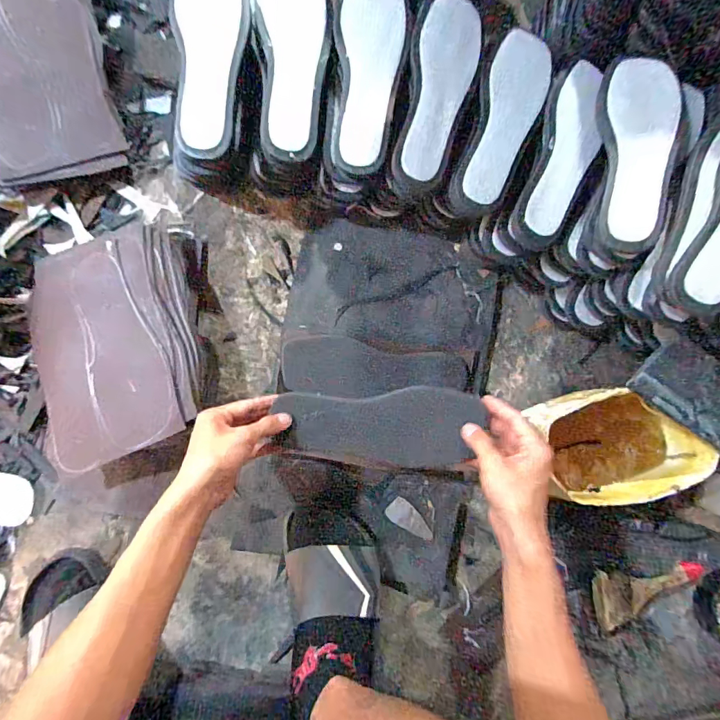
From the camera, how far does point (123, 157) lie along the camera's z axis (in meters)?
0.591

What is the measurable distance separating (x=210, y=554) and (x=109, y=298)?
348 mm

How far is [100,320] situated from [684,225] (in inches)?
27.05

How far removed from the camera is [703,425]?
44.7 centimetres

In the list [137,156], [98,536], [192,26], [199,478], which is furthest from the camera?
[137,156]

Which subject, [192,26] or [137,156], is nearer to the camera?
[192,26]

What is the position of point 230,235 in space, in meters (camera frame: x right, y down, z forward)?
(-0.187, -0.179, 0.580)

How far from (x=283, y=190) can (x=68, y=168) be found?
1.048 feet

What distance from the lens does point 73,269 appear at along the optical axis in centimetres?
50.8

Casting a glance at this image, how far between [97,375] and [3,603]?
34.0 centimetres

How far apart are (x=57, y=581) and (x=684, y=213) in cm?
83.8

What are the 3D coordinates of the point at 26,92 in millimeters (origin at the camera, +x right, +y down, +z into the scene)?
(-450, -361, 543)

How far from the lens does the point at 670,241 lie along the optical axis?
1.472 ft

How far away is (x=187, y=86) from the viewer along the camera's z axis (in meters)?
0.448

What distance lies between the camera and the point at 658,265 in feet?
1.501

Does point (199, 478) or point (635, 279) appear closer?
point (199, 478)

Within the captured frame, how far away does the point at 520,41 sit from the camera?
494 mm

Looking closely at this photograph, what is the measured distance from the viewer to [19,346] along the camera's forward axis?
573mm

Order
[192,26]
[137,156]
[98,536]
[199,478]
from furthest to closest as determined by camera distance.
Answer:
1. [137,156]
2. [98,536]
3. [192,26]
4. [199,478]

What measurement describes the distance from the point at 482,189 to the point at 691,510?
0.521 m

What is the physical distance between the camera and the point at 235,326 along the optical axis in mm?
562

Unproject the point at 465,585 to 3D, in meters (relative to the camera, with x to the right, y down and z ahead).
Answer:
(0.141, 0.301, 0.539)
